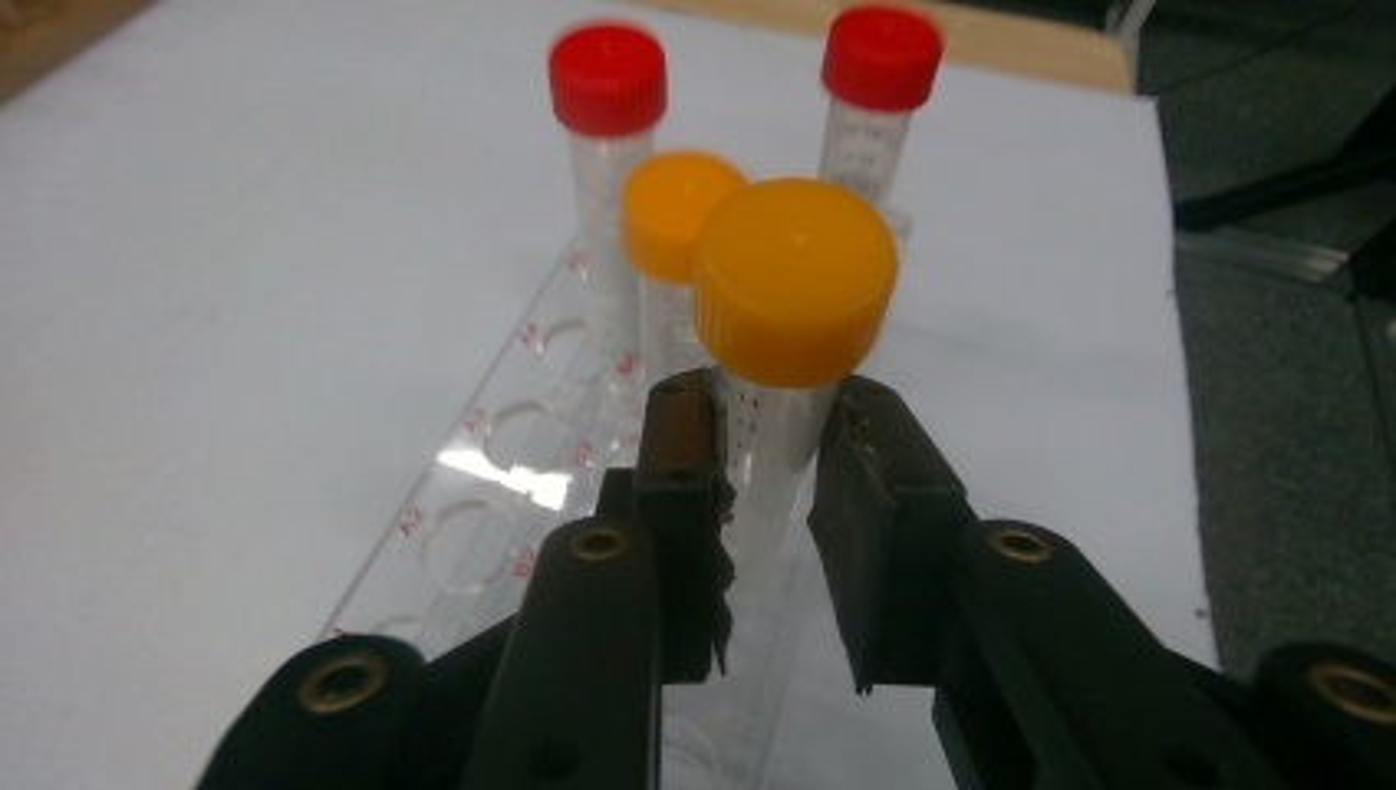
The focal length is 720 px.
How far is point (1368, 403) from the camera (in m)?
1.008
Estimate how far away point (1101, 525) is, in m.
0.213
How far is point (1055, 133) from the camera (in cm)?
31.8
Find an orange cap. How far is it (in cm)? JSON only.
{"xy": [798, 248], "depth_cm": 5.8}
